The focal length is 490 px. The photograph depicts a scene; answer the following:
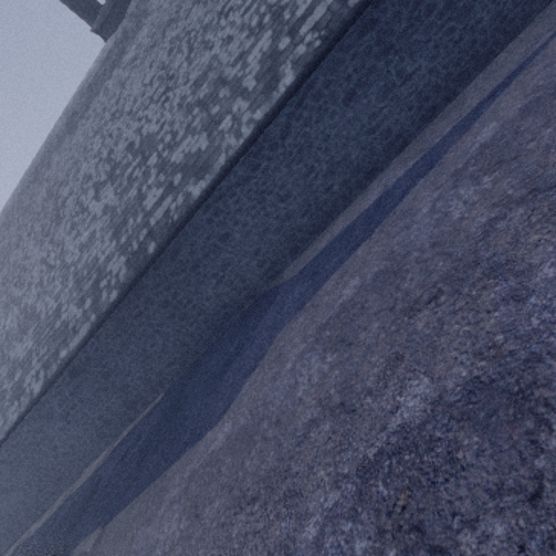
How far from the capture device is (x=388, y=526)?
4378mm

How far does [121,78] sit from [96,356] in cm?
916

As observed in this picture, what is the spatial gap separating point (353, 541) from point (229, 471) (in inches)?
135

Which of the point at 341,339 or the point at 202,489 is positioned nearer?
the point at 341,339

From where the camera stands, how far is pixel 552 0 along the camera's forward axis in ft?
29.0

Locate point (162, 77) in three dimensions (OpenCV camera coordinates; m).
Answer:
(-3.53, -6.13, 14.05)

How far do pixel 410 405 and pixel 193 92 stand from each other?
34.9 ft

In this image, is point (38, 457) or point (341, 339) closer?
point (341, 339)

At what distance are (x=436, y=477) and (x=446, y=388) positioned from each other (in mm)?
819

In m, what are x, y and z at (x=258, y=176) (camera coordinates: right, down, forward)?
(-0.47, -2.50, 11.61)

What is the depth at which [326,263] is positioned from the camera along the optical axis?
33.6 ft

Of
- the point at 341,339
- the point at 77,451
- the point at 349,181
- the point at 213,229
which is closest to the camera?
the point at 341,339

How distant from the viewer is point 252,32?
11.3 meters

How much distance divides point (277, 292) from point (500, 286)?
24.1ft

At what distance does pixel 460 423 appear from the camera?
4.36m

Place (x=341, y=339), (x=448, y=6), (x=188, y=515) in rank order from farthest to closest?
(x=448, y=6), (x=188, y=515), (x=341, y=339)

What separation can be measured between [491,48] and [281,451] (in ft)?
28.1

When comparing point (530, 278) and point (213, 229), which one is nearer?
point (530, 278)

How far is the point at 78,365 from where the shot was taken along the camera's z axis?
1561cm

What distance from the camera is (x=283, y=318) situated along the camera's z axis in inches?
404

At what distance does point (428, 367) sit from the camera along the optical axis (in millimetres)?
5192

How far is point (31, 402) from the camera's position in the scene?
16439 mm

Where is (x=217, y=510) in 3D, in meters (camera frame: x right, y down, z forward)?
(-0.82, 3.06, 7.24)
